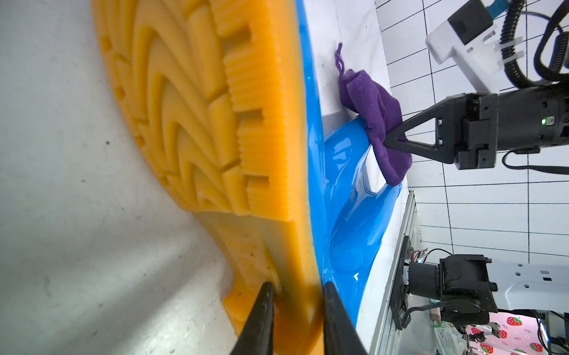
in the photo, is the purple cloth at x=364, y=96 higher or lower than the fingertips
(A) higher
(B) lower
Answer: A
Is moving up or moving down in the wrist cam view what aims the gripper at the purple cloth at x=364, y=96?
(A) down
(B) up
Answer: B
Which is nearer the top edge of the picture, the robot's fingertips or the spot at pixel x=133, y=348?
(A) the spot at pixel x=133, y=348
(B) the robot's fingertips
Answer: B
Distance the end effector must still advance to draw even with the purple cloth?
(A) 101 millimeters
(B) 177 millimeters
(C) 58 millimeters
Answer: B
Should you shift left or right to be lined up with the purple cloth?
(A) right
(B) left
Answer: A
